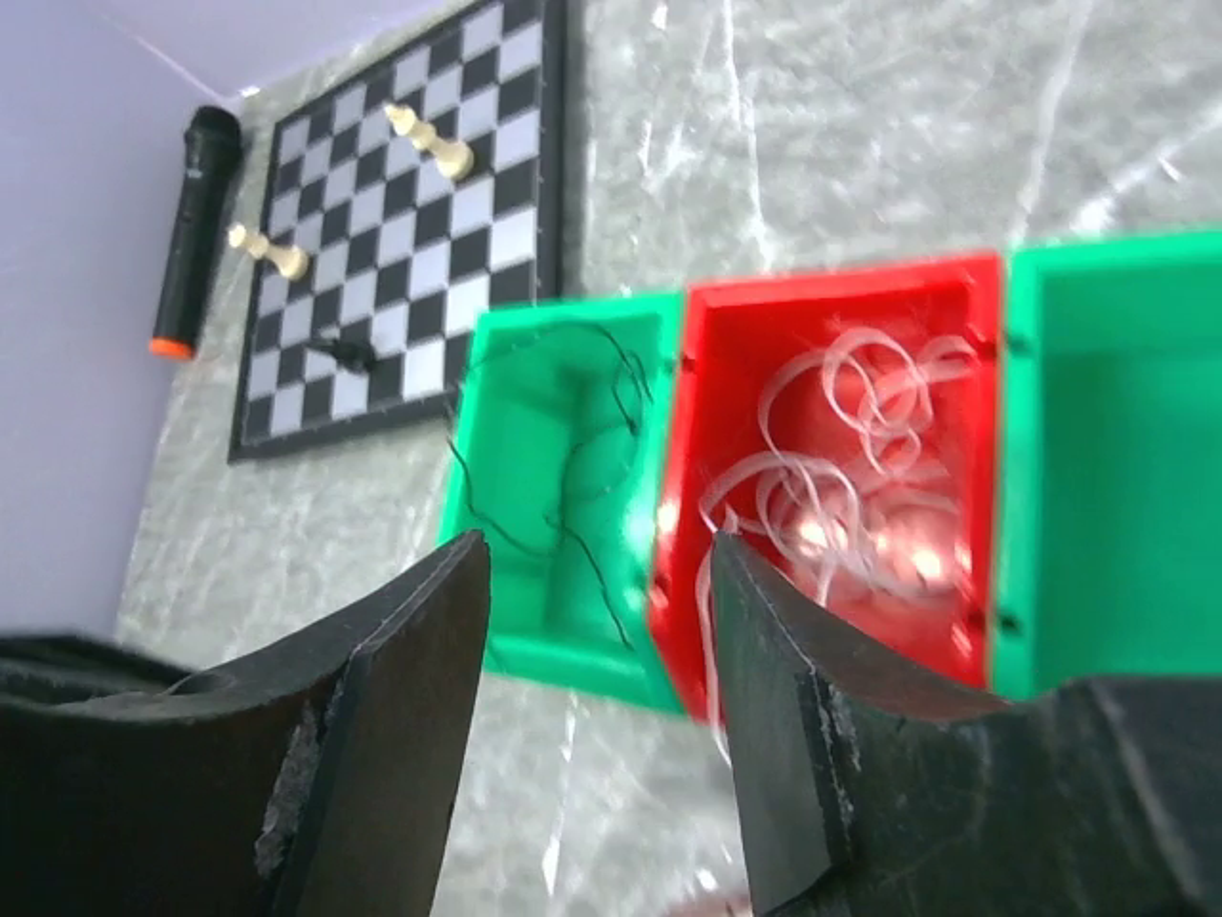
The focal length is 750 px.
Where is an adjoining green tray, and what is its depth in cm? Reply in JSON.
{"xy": [548, 392], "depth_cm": 41.2}
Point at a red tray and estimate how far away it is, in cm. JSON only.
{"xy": [749, 325], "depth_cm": 31.2}
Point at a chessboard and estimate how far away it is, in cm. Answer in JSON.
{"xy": [413, 249], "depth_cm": 51.5}
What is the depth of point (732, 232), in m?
0.405
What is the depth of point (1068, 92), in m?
0.328
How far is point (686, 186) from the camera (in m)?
0.430
